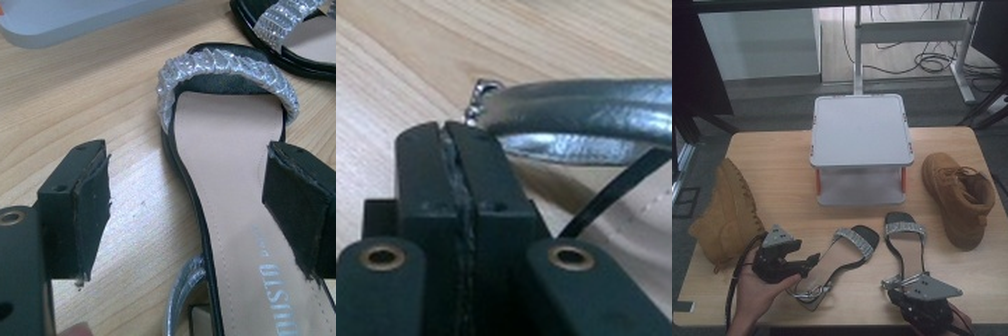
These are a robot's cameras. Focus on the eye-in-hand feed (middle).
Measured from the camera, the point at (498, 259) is 0.08 metres away.
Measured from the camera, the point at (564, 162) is 0.14 metres away.
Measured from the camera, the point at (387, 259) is 0.07 metres away.
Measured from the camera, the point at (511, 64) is 0.17 metres away.
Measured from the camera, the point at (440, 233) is 0.08 metres away.
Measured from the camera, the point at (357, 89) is 0.16 metres away.
